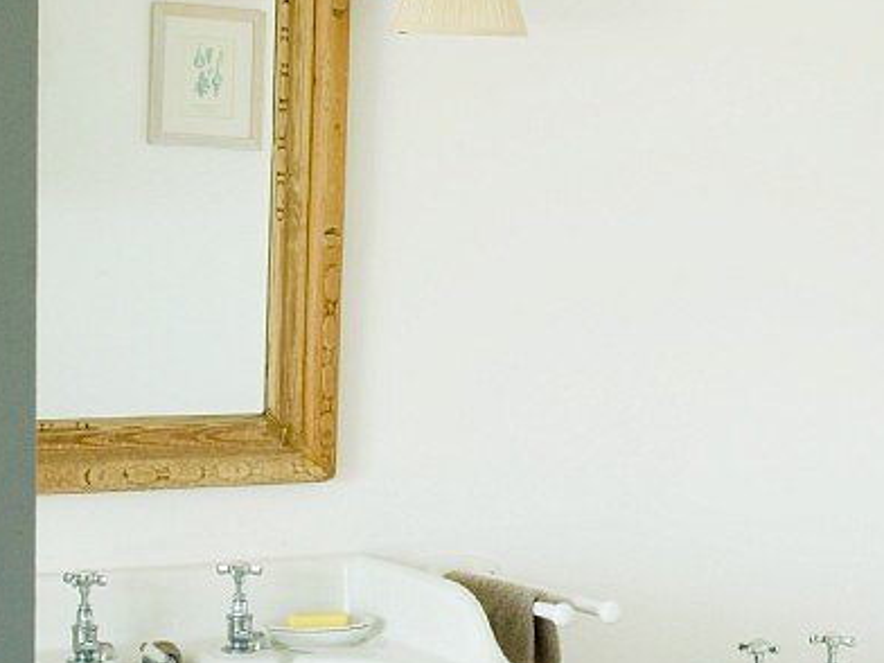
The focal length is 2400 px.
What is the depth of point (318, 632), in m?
3.432
